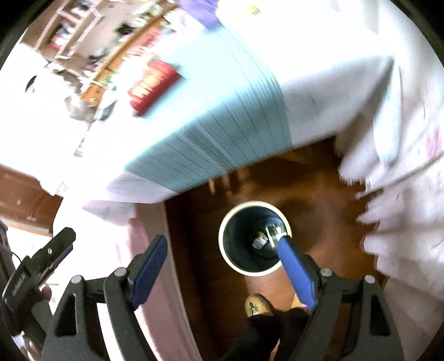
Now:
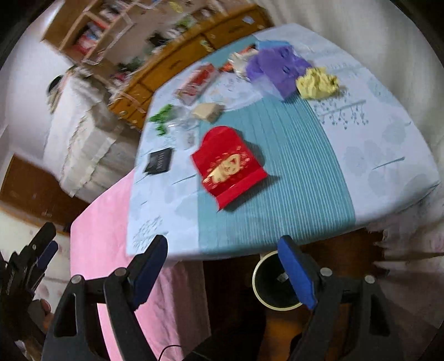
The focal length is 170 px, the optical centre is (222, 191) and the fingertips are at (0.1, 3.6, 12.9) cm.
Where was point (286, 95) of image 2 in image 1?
[207, 24]
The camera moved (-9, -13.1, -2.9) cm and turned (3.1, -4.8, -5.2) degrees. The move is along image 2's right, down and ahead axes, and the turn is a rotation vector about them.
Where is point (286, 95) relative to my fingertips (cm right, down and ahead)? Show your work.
Same point in image 1: (207, 24)
Lens distortion: too large to triangulate
Depth by eye ≈ 24.0 cm
Right of the camera ≈ 10.8 cm
Down from the camera ≈ -16.1 cm
Offset = (right, down, depth) - fingertips = (10.8, -16.1, 24.0) - (0.1, 3.6, 12.9) = (10.7, -19.7, 11.1) cm
Is that point where the fingertips would close? no
